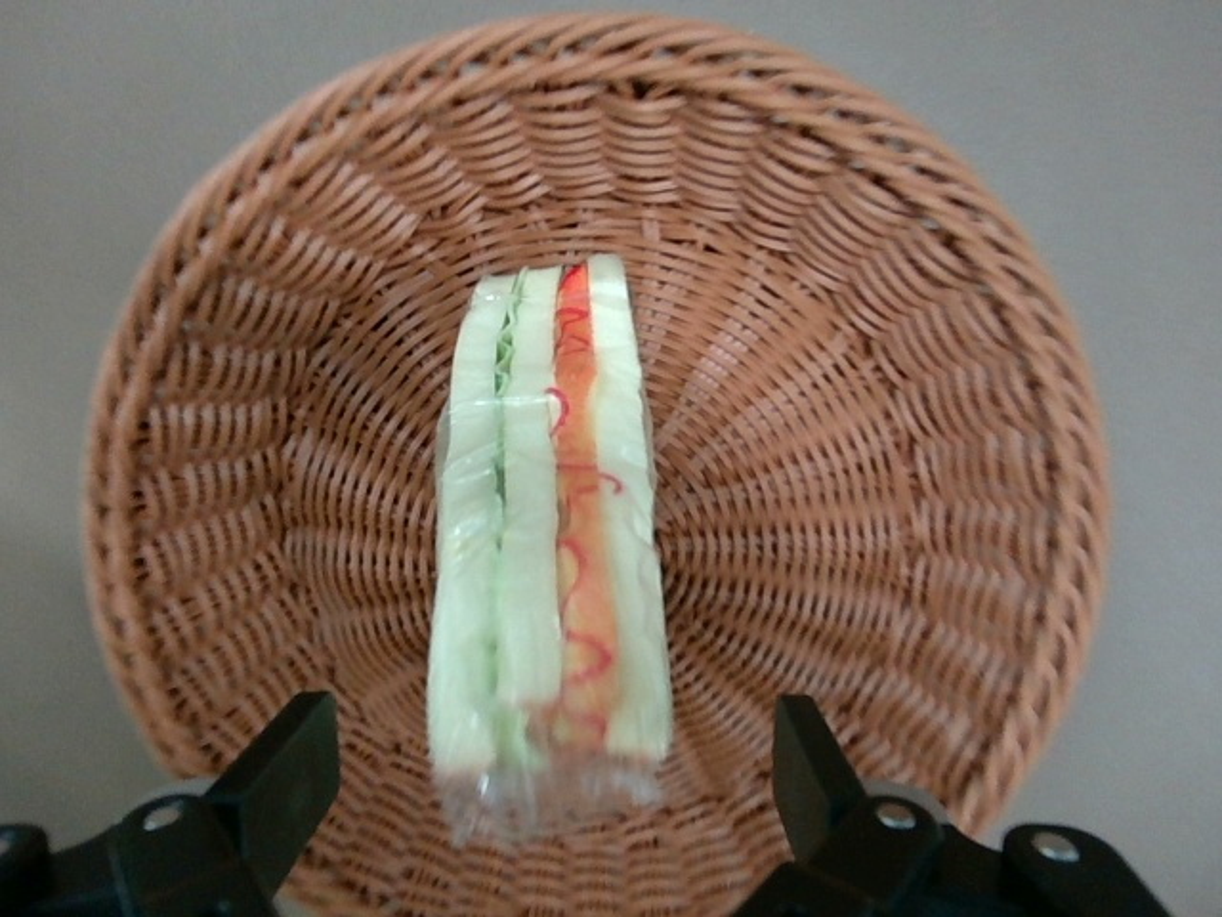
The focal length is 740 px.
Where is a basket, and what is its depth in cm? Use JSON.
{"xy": [919, 383], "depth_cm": 23.2}
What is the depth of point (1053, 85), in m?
0.230
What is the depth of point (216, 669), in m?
0.238
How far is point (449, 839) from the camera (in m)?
0.265
